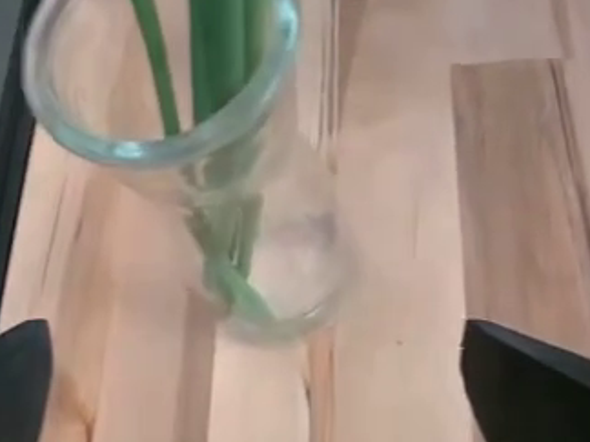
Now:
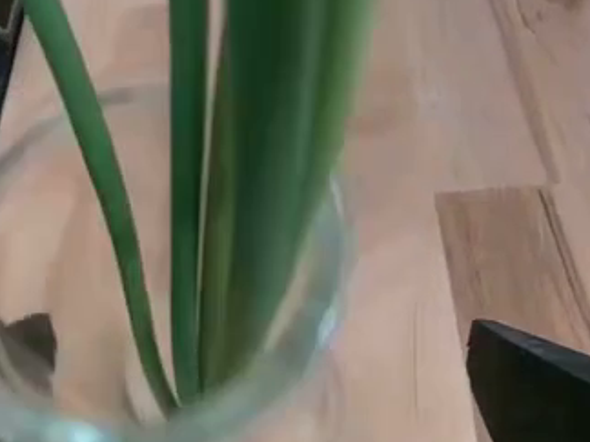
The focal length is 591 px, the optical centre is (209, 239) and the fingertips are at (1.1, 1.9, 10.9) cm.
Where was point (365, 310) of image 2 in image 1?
[373, 169]
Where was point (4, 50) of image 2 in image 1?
out of view
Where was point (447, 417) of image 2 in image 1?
[441, 264]
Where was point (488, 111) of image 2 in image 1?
out of view
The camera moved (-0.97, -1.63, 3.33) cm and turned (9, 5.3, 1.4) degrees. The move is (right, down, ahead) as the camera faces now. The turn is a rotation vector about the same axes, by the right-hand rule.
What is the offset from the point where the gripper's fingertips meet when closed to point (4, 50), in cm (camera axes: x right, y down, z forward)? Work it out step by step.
Match in image 1: out of view, so can't triangulate
Depth ≈ 28.1 cm
Right of the camera = (x − centre x) × depth / focal length = (4 − 209) × 28.1 / 591 = -9.7 cm
Down from the camera = (y − centre y) × depth / focal length = (50 − 239) × 28.1 / 591 = -9.0 cm
From the fingertips = (right, down, depth) − fingertips = (-9.7, -9.0, 28.1) − (1.1, 1.9, 10.9) = (-10.8, -10.9, 17.2) cm
Would closing now pinch that exact spot? no
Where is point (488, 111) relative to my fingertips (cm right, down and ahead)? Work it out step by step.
Match in image 1: out of view, so can't triangulate
Depth ≈ 22.5 cm
Right of the camera = (x − centre x) × depth / focal length = (488 − 209) × 22.5 / 591 = 10.6 cm
Down from the camera = (y − centre y) × depth / focal length = (111 − 239) × 22.5 / 591 = -4.9 cm
From the fingertips = (right, down, depth) − fingertips = (10.6, -4.9, 22.5) − (1.1, 1.9, 10.9) = (9.5, -6.8, 11.6) cm
Would closing now pinch that exact spot? no
